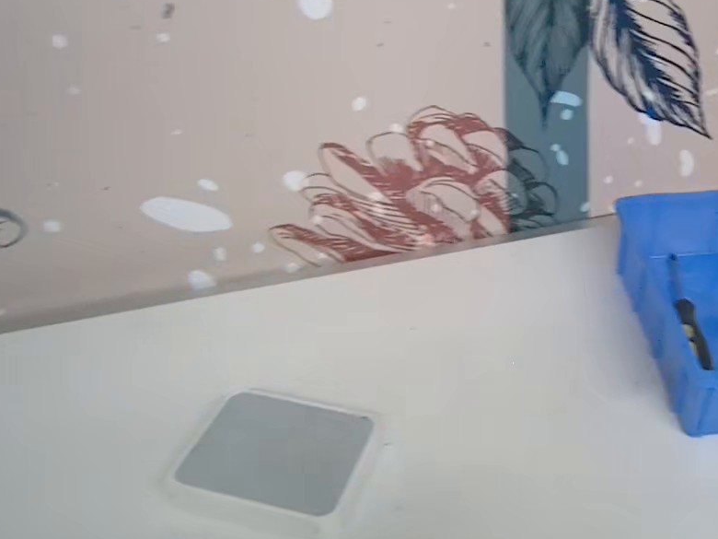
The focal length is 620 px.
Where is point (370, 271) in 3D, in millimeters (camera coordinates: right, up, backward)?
(14, 0, -553)

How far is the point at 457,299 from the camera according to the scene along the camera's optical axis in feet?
1.67

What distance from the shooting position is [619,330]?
0.45 m

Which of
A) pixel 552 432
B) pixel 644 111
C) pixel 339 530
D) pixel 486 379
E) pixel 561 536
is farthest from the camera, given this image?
pixel 644 111

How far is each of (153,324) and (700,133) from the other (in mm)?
528

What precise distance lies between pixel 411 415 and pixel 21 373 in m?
0.28

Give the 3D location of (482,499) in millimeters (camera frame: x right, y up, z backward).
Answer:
(75, -127, -371)

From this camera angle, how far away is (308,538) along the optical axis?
1.221ft

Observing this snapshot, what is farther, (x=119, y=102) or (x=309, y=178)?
(x=309, y=178)

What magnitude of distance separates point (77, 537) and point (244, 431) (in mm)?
96

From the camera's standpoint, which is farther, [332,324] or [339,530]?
[332,324]

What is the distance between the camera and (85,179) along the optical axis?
21.43 inches

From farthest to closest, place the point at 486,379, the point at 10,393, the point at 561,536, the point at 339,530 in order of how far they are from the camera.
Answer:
the point at 10,393
the point at 486,379
the point at 339,530
the point at 561,536

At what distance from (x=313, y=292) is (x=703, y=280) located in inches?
12.95

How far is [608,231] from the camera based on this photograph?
55.0cm

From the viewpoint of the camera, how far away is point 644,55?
20.69 inches

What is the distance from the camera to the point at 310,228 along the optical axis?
1.924 ft

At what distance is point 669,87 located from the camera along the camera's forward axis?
21.42 inches

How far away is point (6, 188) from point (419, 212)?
0.31 metres

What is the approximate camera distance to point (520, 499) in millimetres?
366

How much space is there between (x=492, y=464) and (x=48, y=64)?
0.40m

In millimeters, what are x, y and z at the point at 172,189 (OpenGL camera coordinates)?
(-143, 63, -556)
